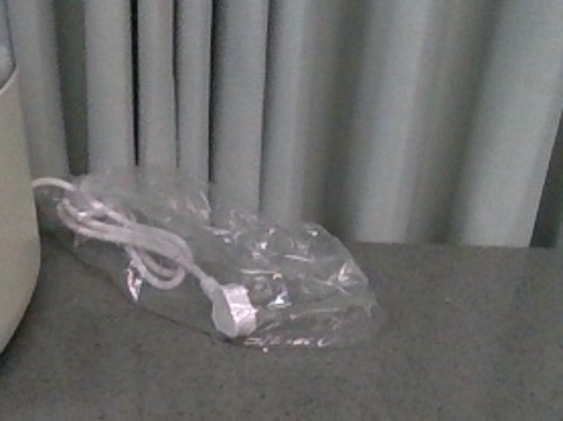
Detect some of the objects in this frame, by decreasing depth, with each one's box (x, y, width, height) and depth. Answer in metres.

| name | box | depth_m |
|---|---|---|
| white power cord | [32, 178, 225, 160] | 0.564 |
| clear plastic bag | [36, 168, 345, 180] | 0.550 |

